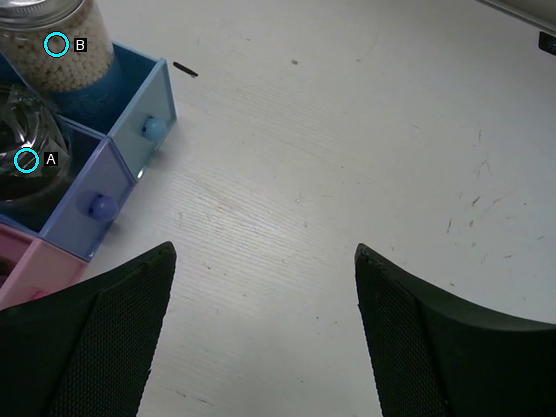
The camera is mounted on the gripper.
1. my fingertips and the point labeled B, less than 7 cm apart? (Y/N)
N
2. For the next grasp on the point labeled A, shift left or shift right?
left
